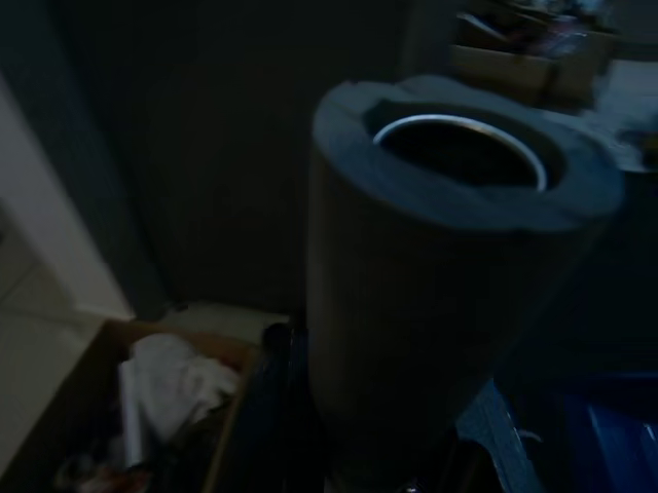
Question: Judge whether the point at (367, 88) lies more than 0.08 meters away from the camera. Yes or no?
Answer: No

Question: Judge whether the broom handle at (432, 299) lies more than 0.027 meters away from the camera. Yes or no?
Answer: Yes

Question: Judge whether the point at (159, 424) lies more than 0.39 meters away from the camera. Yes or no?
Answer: Yes

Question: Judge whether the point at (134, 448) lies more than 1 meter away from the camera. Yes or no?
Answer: No

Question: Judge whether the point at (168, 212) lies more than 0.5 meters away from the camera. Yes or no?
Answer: Yes

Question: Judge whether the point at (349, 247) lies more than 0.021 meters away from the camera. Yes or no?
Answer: Yes

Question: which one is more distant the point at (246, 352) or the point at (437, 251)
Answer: point at (246, 352)

